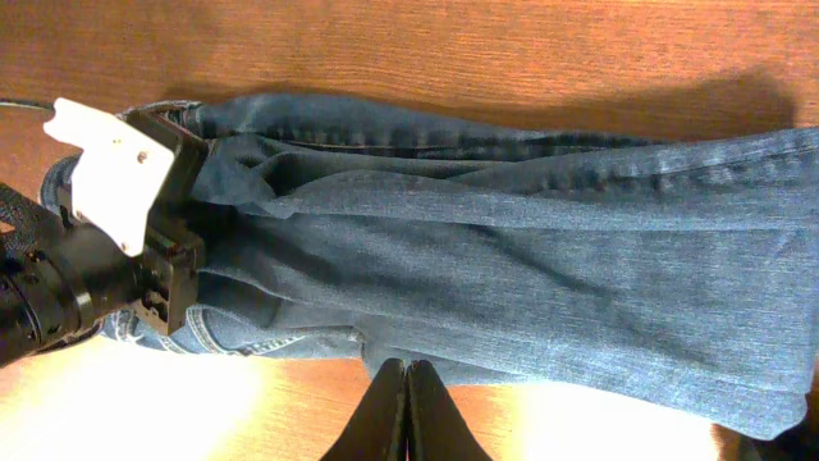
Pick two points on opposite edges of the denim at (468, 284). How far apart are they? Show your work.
True size ≈ 19.1 cm
Edges: (454, 383), (492, 125)
Apparent size = √((492 - 454)² + (383 - 125)²) = 261 px
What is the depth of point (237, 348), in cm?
31.9
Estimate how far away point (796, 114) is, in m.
0.280
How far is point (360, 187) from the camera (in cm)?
27.6
